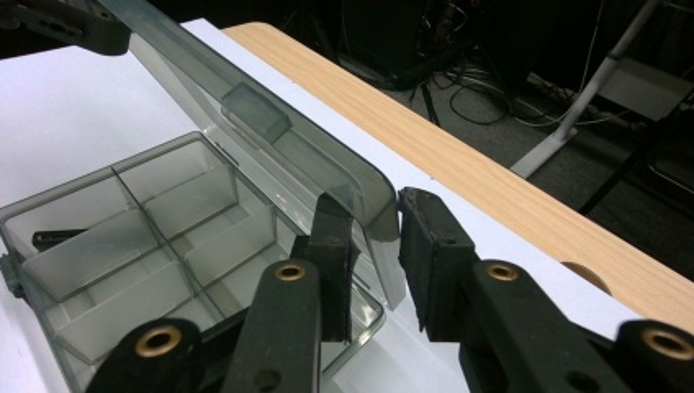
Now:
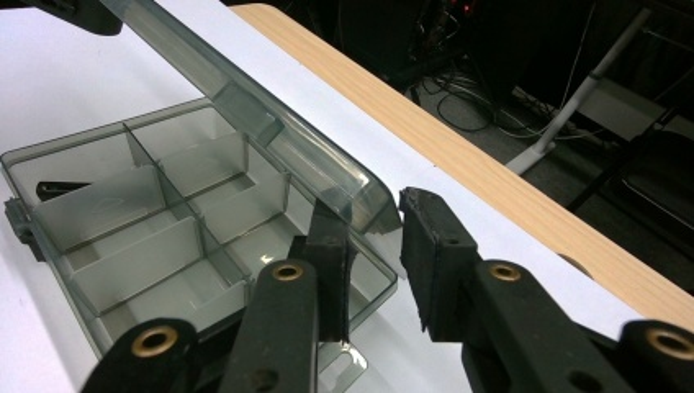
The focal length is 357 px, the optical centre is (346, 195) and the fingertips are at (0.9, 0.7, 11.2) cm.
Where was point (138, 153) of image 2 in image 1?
[126, 196]
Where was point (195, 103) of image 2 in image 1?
[182, 140]
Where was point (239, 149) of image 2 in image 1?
[227, 181]
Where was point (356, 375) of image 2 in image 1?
out of view
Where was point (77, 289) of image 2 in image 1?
[64, 343]
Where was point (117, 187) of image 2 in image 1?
[108, 232]
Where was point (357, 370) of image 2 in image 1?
out of view
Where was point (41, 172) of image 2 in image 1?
[35, 224]
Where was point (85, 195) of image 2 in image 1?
[78, 243]
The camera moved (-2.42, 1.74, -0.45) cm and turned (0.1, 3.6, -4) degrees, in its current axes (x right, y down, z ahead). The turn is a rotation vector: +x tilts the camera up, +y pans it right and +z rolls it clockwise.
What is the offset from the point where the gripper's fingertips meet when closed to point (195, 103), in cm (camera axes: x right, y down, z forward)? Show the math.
Same point in image 1: (182, 140)
Lens distortion: small
Without the rotation = (182, 140) rotated by (-0.1, -3.6, 4) degrees = (158, 126)
Parallax in x = 158 - 195 = -37 px
Pixels from centre = 158 - 346 = -188 px
Depth = (focal length * move right - pixels from centre * move ahead) / parallax = (357 * (-2.42) - (-188) * (-0.45)) / (-37) = (-863.94 - 84.6) / (-37) = -948.54 / (-37) = 25.6 cm
Right of the camera = (x - centre x) * depth / focal length = (195 - 346) * 25.6 / 357 = -10.8 cm
Down from the camera = (y - centre y) * depth / focal length = (103 - 195) * 25.6 / 357 = -6.6 cm
From the fingertips = (right, down, depth) - fingertips = (-10.8, -6.6, 25.6) - (0.9, 0.7, 11.2) = (-11.7, -7.3, 14.4) cm
If I closed now, would that point be between the fingertips? no
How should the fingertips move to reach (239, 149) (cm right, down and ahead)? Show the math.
Same point in image 1: (227, 181)
Lens distortion: small
Without the rotation = (227, 181) rotated by (-0.1, -3.6, 4) degrees = (203, 172)
Parallax in x = 203 - 239 = -36 px
Pixels from centre = 203 - 346 = -143 px
Depth = (focal length * move right - pixels from centre * move ahead) / parallax = (357 * (-2.42) - (-143) * (-0.45)) / (-36) = (-863.94 - 64.35) / (-36) = -928.29 / (-36) = 25.8 cm
Right of the camera = (x - centre x) * depth / focal length = (239 - 346) * 25.8 / 357 = -7.7 cm
Down from the camera = (y - centre y) * depth / focal length = (149 - 195) * 25.8 / 357 = -3.3 cm
From the fingertips = (right, down, depth) - fingertips = (-7.7, -3.3, 25.8) - (0.9, 0.7, 11.2) = (-8.6, -4.0, 14.6) cm
If I closed now, would that point be between the fingertips? no
